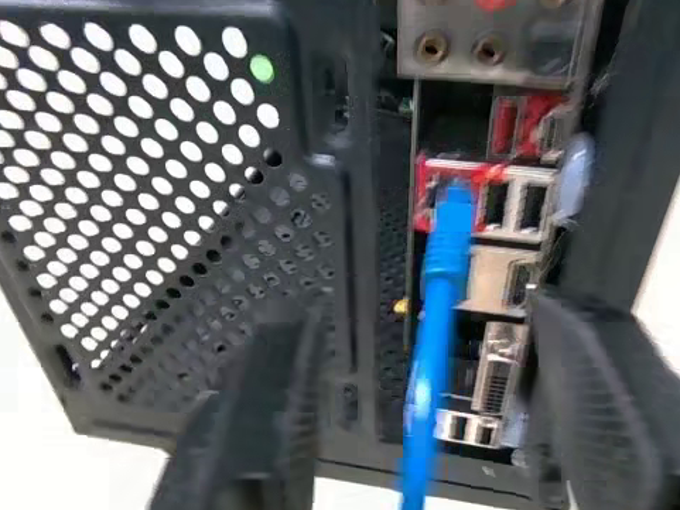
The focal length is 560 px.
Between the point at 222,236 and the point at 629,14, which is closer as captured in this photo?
the point at 629,14

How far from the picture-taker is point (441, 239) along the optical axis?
0.103 meters

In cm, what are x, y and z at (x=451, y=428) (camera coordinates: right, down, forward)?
(3.7, 5.7, 18.1)

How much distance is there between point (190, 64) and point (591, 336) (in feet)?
0.327

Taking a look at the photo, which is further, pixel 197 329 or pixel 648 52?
pixel 197 329

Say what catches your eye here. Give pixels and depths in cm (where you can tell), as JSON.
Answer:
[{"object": "blue ethernet cable", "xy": [426, 380]}, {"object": "port", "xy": [436, 185], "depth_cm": 13.0}]

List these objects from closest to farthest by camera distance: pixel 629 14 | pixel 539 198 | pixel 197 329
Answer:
pixel 629 14, pixel 539 198, pixel 197 329

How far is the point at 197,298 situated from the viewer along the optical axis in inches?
6.71

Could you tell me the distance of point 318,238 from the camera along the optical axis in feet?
0.480

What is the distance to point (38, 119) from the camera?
5.62 inches

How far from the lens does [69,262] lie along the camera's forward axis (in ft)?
0.563

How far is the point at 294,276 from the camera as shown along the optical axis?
0.156 m

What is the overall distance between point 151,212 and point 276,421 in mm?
103

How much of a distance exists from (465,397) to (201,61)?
12.1 cm

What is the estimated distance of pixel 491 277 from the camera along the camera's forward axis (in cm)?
14.3

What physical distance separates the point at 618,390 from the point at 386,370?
110 mm

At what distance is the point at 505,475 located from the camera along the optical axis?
0.618ft

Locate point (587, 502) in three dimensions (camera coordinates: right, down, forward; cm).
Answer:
(3.2, 3.2, 7.1)
